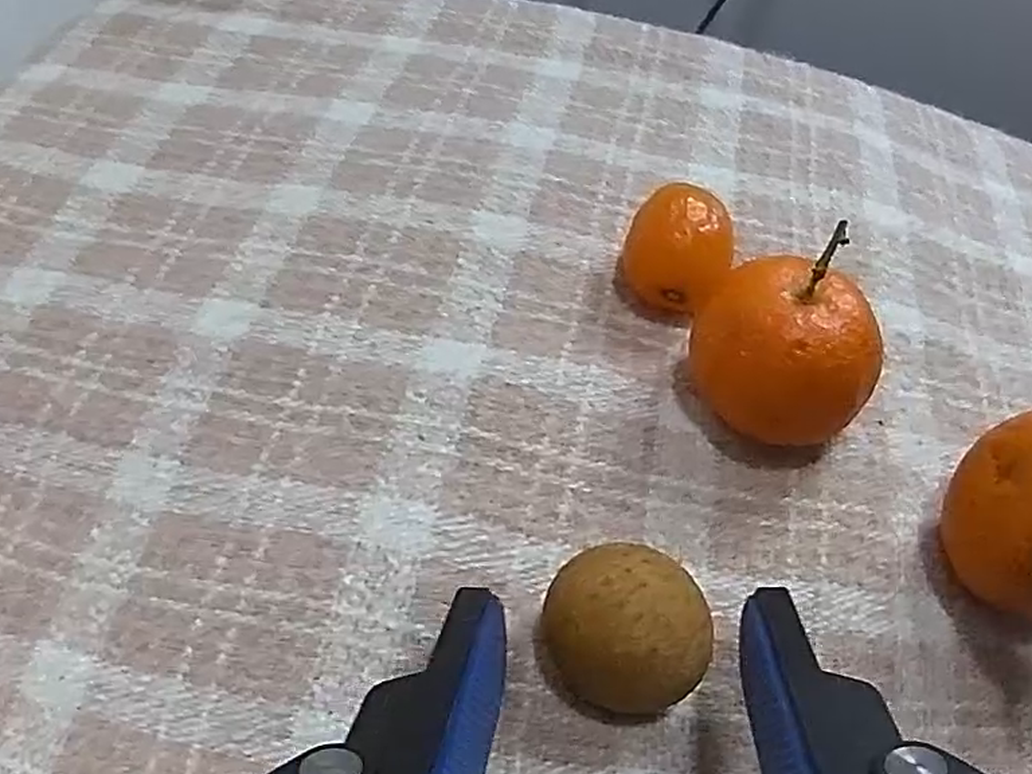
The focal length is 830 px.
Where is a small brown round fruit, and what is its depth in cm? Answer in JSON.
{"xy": [628, 624], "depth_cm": 11.4}
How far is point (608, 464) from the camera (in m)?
0.151
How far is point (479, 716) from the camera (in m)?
0.097
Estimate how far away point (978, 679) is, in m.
0.138
